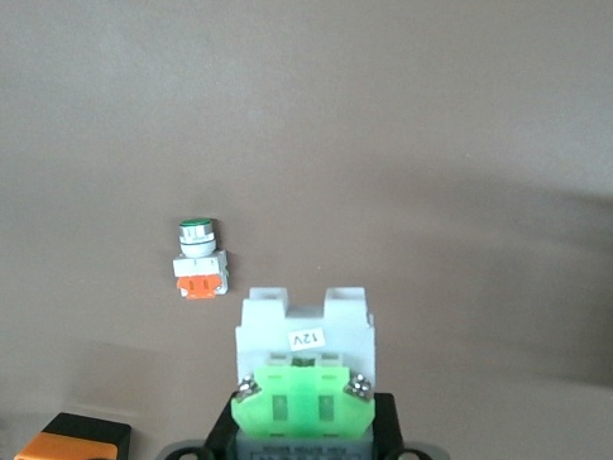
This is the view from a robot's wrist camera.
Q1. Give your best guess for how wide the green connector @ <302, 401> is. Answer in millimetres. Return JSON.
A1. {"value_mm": 20}

